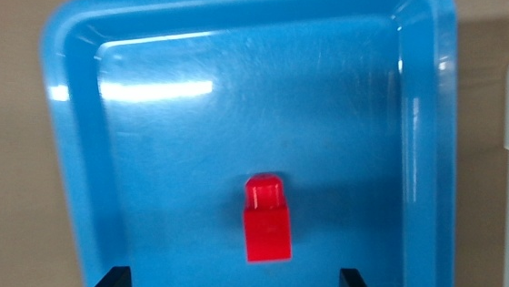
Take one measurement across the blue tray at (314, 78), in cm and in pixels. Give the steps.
Real size ≈ 26.5 cm
Edge pixels: (67, 196), (453, 157)
Size in the image = sqrt((453 - 67)^2 + (196 - 157)^2) = 388 px
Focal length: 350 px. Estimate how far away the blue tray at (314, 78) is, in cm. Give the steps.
Distance from the camera = focal length * real size / size in the image = 350 * 26.5 / 388 = 23.9 cm
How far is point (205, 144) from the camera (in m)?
0.261
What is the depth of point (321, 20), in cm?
24.3
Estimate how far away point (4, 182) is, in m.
0.269
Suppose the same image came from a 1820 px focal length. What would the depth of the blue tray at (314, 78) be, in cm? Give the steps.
Distance from the camera = focal length * real size / size in the image = 1820 * 26.5 / 388 = 124.3 cm
